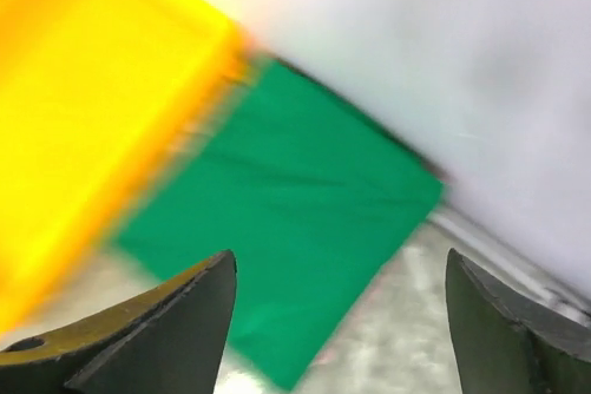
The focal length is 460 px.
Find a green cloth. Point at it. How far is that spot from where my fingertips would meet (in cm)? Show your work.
Where the fingertips would meet: at (338, 264), depth ≈ 14.9 cm
Green cloth: at (302, 188), depth ≈ 41.8 cm
Ahead = object depth − fingertip depth = 41.8 − 14.9 = 26.9 cm
Right of the fingertips ≈ -4.2 cm
Down from the fingertips ≈ -3.5 cm
Straight-line distance = √(ahead² + right² + down²) = √(26.9² + (-4.2)² + (-3.5)²) = 27.4 cm
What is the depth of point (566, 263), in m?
0.41
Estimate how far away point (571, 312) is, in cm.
44.0
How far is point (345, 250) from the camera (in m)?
0.41
